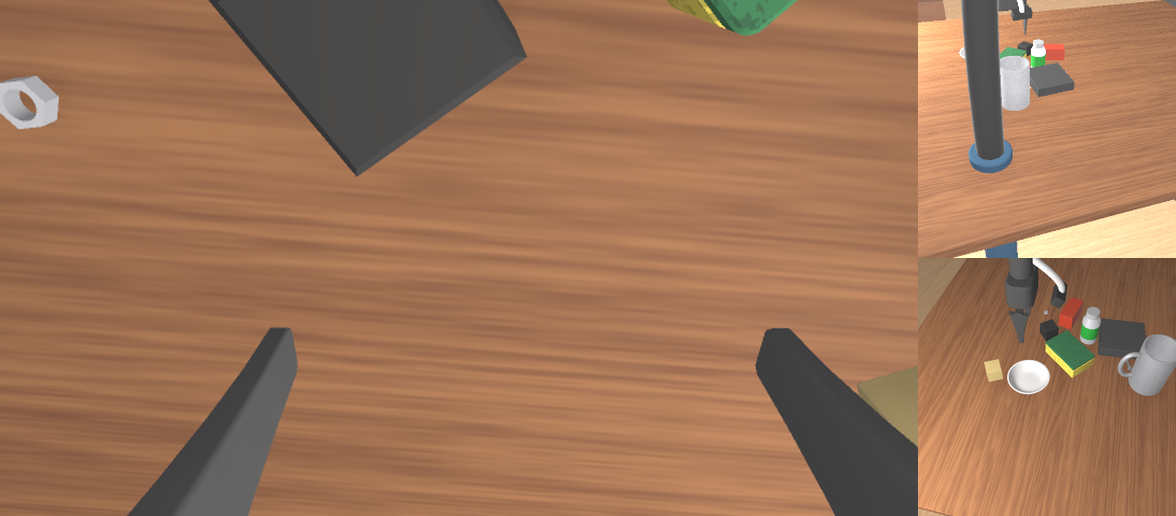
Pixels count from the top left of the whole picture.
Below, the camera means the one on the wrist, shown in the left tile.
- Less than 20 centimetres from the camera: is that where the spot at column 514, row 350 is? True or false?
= True.
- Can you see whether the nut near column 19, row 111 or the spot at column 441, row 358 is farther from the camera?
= spot at column 441, row 358
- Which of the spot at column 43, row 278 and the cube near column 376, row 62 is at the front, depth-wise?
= cube near column 376, row 62
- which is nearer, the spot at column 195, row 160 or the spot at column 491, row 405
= spot at column 195, row 160
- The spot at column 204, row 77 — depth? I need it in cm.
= 12.4
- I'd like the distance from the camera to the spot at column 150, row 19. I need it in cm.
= 11.8
